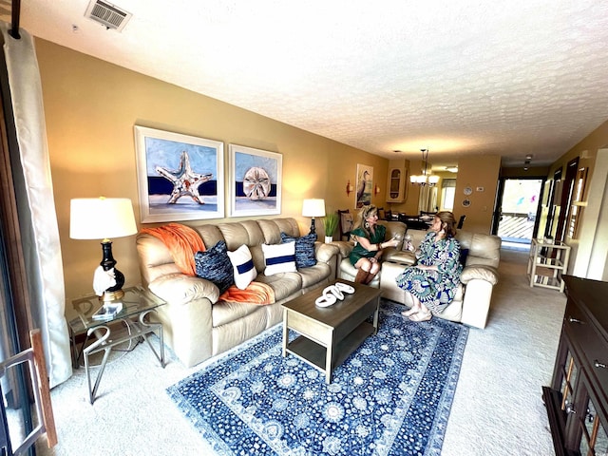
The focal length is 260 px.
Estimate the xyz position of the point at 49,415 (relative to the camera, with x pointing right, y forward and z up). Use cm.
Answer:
(-91, 92, -67)

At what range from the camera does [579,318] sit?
1389mm

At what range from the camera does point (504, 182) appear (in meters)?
8.88

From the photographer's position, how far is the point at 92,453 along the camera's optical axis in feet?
4.47

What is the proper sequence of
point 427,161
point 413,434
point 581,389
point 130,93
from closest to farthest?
point 581,389, point 413,434, point 130,93, point 427,161

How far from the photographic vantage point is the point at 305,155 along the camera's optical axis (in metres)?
4.50

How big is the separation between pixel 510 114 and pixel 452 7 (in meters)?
2.51

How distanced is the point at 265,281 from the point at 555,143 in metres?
5.81

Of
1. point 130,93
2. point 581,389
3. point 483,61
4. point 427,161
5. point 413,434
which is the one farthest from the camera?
point 427,161

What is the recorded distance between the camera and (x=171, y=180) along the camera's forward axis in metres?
2.76

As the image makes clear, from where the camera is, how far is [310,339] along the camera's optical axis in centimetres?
221

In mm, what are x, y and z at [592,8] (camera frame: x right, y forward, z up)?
(1576, 1409, 1202)

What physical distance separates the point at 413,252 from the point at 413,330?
1372mm

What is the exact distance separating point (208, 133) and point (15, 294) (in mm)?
2204

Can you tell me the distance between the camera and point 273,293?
253 centimetres

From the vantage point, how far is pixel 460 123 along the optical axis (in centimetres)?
373

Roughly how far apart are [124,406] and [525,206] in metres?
11.7

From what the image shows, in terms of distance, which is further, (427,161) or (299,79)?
(427,161)

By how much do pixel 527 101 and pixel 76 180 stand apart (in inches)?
176

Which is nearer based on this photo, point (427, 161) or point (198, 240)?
point (198, 240)

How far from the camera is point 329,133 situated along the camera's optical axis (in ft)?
15.0

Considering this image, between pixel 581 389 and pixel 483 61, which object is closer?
pixel 581 389

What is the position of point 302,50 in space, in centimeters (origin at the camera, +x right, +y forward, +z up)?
(-1, 195, 134)
